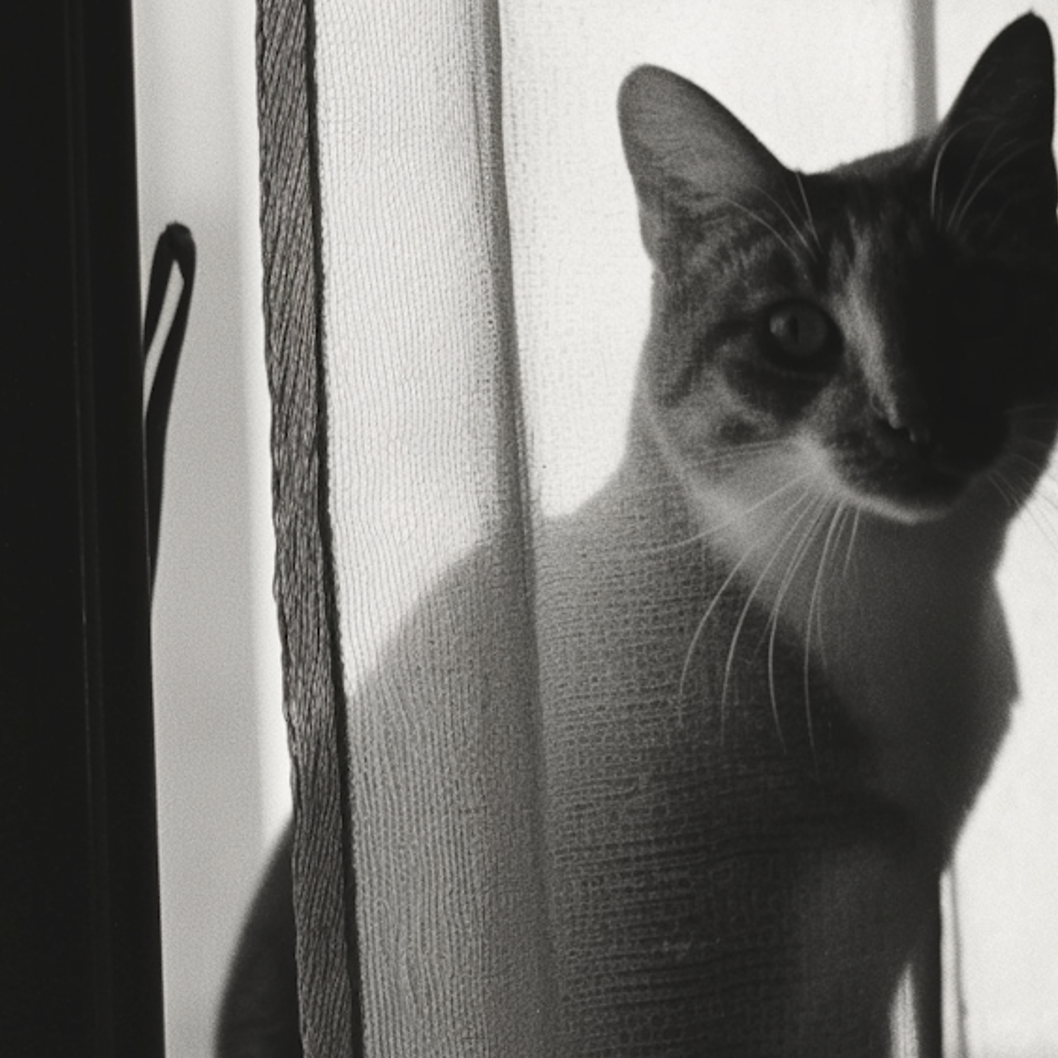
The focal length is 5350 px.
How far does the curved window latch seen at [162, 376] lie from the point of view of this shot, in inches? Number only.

47.8

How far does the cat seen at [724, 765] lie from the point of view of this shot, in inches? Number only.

46.9

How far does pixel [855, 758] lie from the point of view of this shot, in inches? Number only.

47.7

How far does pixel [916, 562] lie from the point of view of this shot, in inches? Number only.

49.8

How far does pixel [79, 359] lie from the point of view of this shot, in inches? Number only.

47.5

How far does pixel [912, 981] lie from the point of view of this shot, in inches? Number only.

47.6

